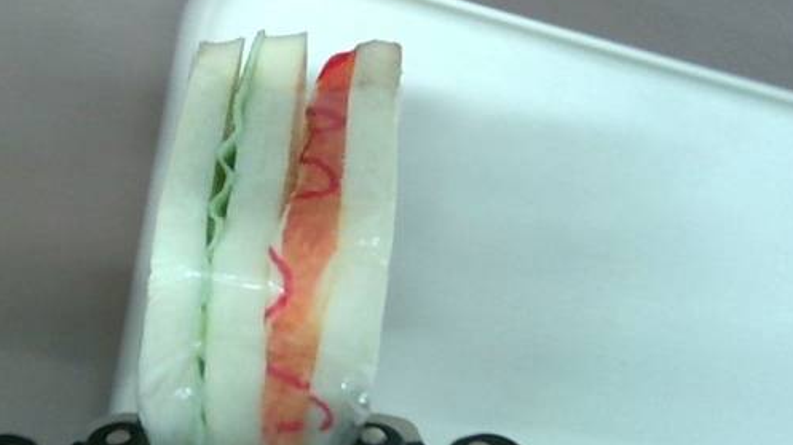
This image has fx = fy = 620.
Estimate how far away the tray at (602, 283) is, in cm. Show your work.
Physical size ~ 19.2 cm
Edge pixels: (455, 437), (568, 32)
Size in pixels = sqrt((568 - 455)**2 + (437 - 32)**2) = 420 px
Depth = focal length * physical size / size in pixels = 620 * 19.2 / 420 = 28.3 cm
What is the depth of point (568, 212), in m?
0.27
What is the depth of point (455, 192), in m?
0.26
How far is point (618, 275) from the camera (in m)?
0.28
